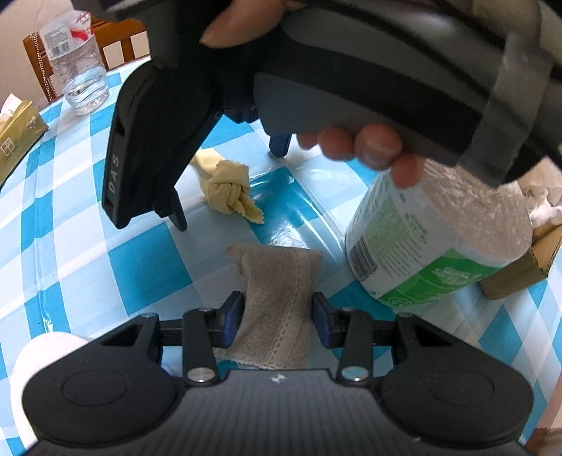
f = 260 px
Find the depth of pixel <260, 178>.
Looks like 22.2 centimeters.
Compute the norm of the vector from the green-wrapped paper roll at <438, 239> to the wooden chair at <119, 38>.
It comes to 82.0 centimeters.
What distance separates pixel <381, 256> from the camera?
It's roughly 14.6 centimeters from the lens.
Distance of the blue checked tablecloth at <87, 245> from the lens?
It's roughly 18.0 centimeters from the lens.
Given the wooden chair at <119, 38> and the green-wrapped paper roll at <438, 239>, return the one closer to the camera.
Should be the green-wrapped paper roll.
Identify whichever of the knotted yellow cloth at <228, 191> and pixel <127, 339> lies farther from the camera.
The knotted yellow cloth at <228, 191> is further.
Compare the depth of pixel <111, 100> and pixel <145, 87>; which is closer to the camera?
Pixel <145, 87> is closer to the camera.
